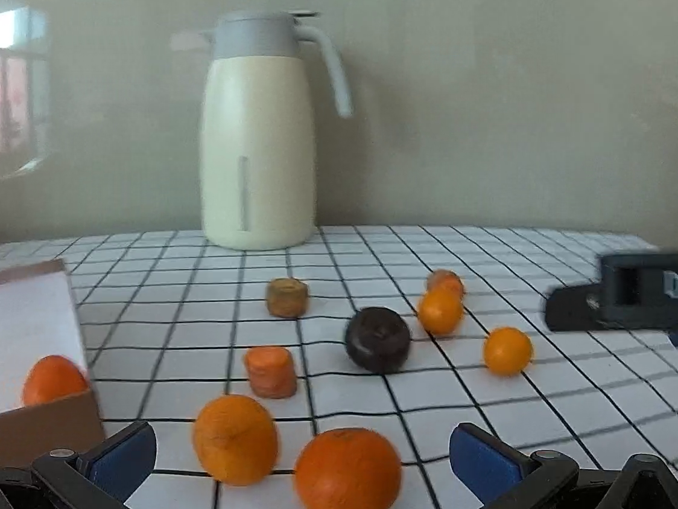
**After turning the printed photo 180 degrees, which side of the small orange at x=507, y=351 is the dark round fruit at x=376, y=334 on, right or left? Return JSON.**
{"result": "right"}

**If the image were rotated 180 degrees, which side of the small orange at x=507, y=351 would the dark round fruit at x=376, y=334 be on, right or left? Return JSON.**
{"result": "right"}

